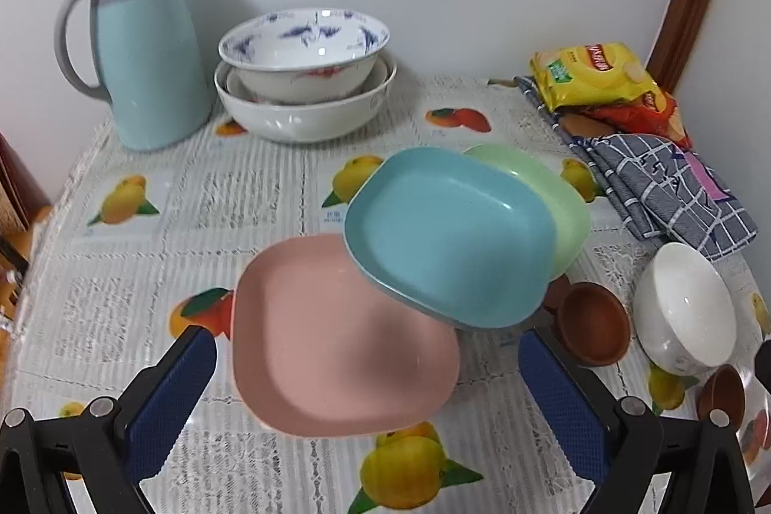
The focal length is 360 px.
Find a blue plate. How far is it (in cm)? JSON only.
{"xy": [448, 232], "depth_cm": 26.1}
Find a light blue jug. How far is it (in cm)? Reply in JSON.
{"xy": [139, 46], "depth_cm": 27.1}
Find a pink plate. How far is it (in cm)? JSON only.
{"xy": [342, 338], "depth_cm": 23.7}
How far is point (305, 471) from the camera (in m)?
0.18
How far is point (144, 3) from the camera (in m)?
0.25
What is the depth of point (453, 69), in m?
0.50
